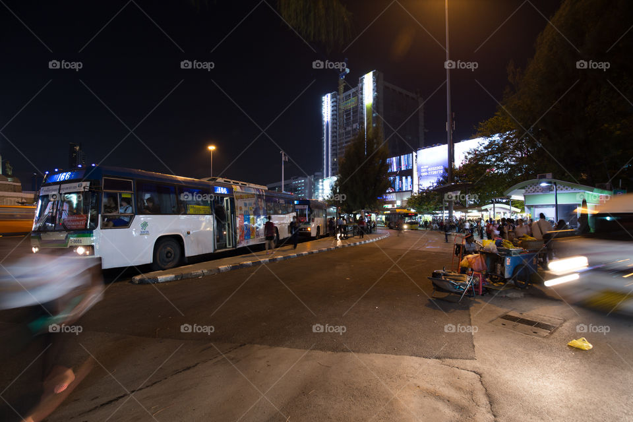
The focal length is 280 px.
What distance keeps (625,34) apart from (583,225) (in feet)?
25.2

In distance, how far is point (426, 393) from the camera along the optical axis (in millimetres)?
2732

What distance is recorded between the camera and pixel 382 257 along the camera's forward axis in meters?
12.0

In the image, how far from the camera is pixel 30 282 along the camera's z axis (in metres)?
7.66

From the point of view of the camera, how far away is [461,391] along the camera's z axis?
2764 millimetres

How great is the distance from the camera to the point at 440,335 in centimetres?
415

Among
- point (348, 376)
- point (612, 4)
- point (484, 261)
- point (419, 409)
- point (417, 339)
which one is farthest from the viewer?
point (612, 4)

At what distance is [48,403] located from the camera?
8.48 feet

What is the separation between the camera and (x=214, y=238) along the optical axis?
1143 cm

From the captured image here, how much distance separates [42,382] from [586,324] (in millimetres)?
7430

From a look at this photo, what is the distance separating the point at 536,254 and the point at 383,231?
88.9 ft

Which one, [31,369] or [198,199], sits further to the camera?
[198,199]

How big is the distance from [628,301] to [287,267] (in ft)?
27.9

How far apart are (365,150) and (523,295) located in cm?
3199

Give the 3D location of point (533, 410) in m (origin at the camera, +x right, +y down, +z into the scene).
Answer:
(1.95, 1.79, 2.50)

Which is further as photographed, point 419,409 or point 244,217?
point 244,217

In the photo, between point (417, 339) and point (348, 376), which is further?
point (417, 339)

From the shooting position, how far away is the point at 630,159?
545 inches

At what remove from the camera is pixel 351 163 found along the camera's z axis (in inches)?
1470

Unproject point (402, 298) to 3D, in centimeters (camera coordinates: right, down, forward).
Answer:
(187, 189, 604)

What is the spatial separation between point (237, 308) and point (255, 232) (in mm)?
8965

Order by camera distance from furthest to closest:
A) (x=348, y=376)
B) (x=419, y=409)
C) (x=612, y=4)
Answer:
(x=612, y=4) → (x=348, y=376) → (x=419, y=409)

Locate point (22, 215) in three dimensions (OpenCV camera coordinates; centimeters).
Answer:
(-2320, 39, 2202)
